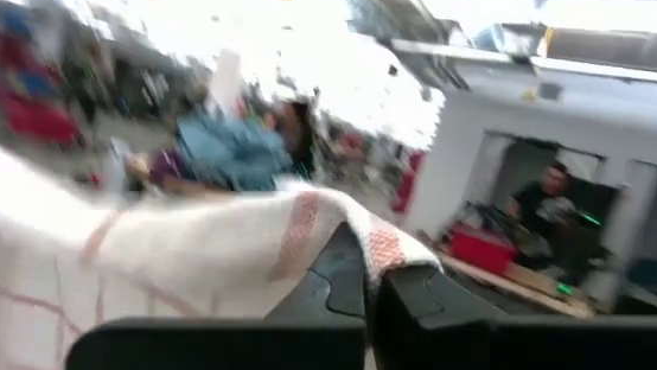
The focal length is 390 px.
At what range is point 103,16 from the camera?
405.1 centimetres

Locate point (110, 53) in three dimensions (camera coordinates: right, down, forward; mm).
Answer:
(-2462, -1482, 4175)

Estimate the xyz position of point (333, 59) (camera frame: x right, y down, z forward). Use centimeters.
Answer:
(6.3, -153.6, 464.5)

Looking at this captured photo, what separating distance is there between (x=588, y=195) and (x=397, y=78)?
2.540 metres

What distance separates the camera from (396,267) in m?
0.076

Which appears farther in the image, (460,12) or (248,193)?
(460,12)

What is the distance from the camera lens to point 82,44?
13.337ft

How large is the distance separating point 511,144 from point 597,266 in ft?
3.901

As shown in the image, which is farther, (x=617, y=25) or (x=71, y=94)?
(x=71, y=94)

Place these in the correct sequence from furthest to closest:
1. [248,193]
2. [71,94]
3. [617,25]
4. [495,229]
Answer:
[71,94], [495,229], [617,25], [248,193]

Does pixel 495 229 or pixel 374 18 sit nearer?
pixel 495 229

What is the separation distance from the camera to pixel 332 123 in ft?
15.569

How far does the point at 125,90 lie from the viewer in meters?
4.292

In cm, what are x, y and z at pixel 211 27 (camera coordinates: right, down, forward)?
(-136.5, -183.6, 435.4)

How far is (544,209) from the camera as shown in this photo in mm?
3268

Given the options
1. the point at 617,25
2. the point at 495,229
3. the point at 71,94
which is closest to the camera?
the point at 617,25

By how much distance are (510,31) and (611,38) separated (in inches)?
33.09

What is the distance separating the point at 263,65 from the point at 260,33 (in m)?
0.369

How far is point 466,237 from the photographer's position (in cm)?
292.2

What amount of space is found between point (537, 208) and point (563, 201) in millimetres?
202

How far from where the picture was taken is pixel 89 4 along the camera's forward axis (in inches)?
156.76

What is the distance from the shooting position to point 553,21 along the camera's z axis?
9.136ft

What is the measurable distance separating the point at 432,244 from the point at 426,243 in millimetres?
52
